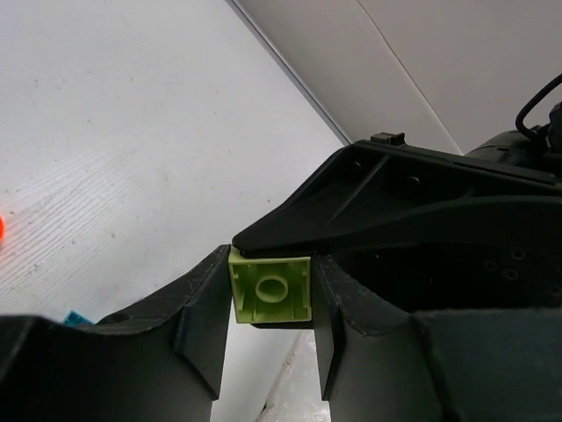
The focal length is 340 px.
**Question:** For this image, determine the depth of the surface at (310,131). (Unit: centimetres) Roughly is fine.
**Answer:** 61 centimetres

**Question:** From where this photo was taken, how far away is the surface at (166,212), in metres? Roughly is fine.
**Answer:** 0.38 metres

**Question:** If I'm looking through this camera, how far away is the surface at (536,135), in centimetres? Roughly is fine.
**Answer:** 19 centimetres

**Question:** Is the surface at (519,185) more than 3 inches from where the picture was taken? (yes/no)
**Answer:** yes

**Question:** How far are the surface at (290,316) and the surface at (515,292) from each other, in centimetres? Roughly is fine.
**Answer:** 9 centimetres

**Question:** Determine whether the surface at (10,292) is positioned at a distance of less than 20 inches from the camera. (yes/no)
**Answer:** yes

